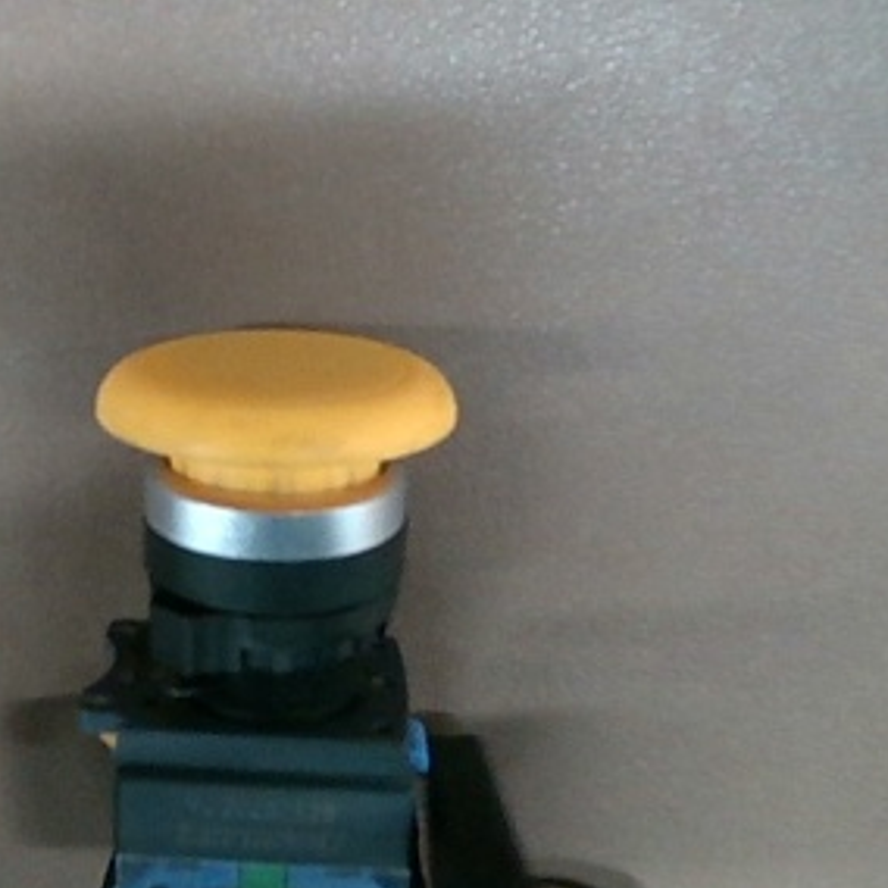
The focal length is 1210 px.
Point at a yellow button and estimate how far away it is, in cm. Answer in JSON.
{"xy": [254, 411], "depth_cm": 12.8}
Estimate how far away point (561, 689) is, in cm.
16.0
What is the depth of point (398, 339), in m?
0.15
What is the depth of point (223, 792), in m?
0.13
